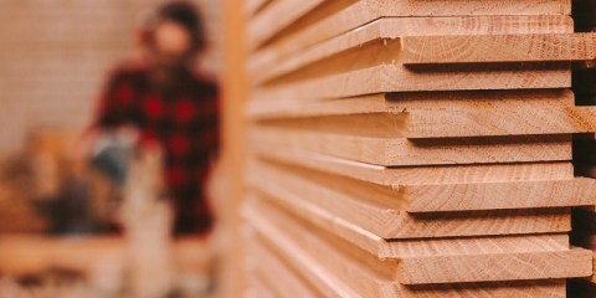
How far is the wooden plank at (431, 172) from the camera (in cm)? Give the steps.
Edges: (265, 158), (573, 176)
Real size ≈ 35.0 cm
Size in the image = √((573 − 265)² + (176 − 158)²) = 309 px
Focal length ≈ 710 px
Depth = focal length × real size / size in the image = 710 × 35.0 / 309 = 80.4 cm
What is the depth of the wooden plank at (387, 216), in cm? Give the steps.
Edges: (260, 180), (569, 224)
Real size ≈ 35.7 cm
Size in the image = √((569 − 260)² + (224 − 180)²) = 312 px
Depth = focal length × real size / size in the image = 710 × 35.7 / 312 = 81.2 cm
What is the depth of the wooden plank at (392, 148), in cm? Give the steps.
Edges: (262, 144), (572, 154)
Real size ≈ 35.2 cm
Size in the image = √((572 − 262)² + (154 − 144)²) = 310 px
Depth = focal length × real size / size in the image = 710 × 35.2 / 310 = 80.6 cm
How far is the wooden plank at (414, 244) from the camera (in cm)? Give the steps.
Edges: (264, 196), (568, 246)
Real size ≈ 35.3 cm
Size in the image = √((568 − 264)² + (246 − 196)²) = 308 px
Depth = focal length × real size / size in the image = 710 × 35.3 / 308 = 81.4 cm
